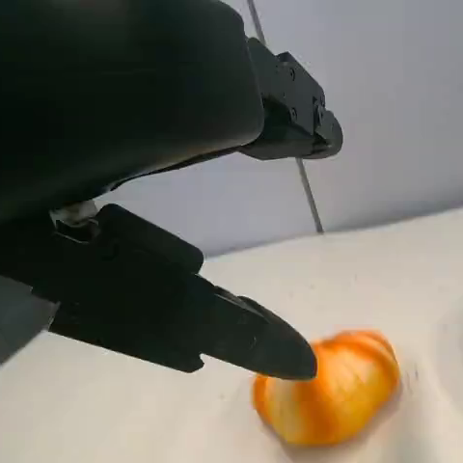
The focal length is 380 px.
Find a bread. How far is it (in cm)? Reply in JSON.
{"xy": [332, 391], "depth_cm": 23.6}
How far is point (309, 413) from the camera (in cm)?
23.4
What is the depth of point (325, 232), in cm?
61.3
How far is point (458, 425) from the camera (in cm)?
23.4
